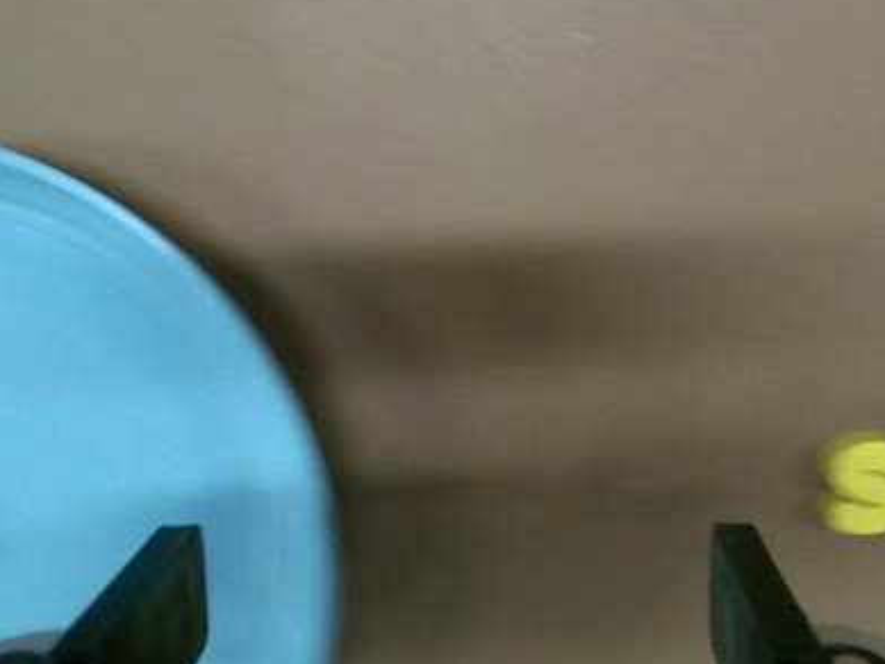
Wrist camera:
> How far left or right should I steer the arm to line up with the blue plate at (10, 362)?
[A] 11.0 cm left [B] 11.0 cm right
A
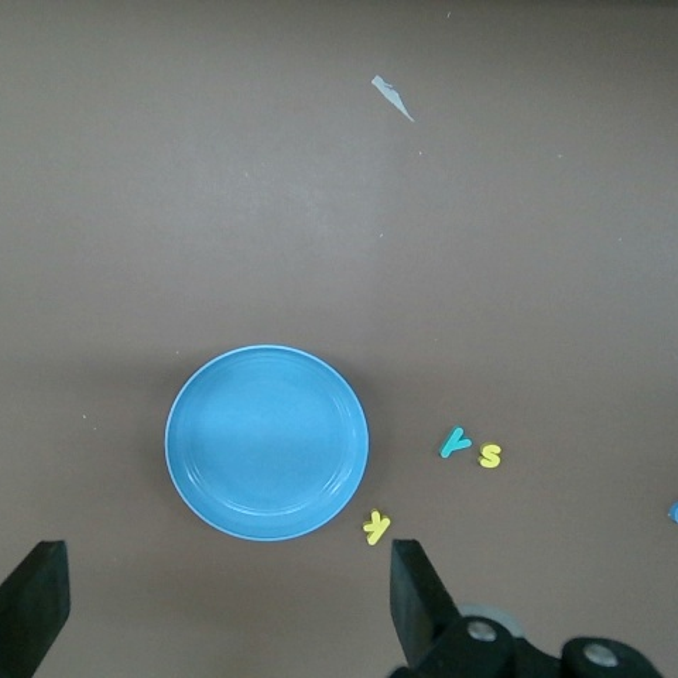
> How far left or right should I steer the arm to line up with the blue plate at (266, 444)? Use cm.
1.0 cm right
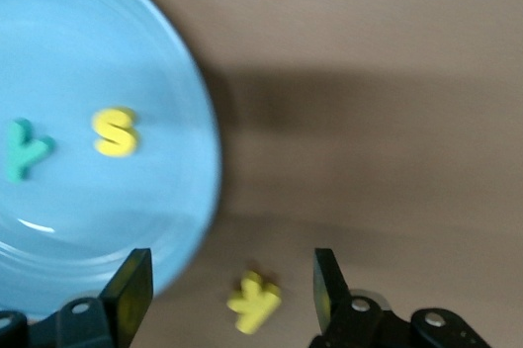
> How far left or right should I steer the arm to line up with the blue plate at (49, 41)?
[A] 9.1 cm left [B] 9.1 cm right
A
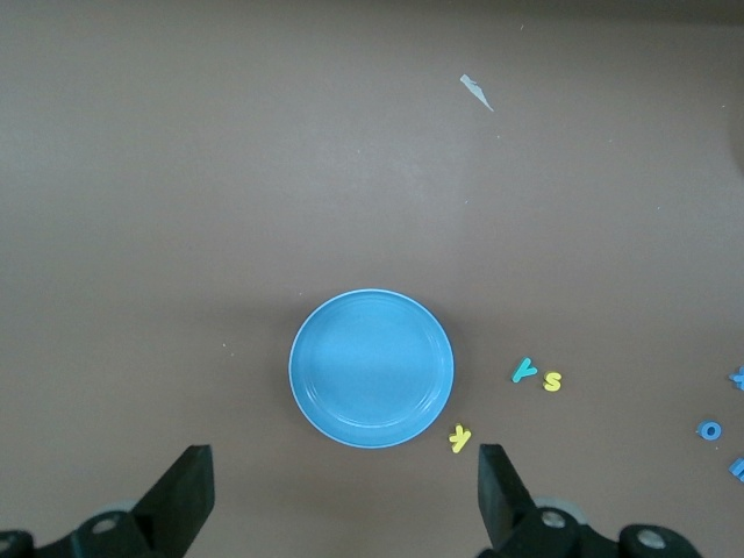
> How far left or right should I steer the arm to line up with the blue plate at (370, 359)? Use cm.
0.3 cm right
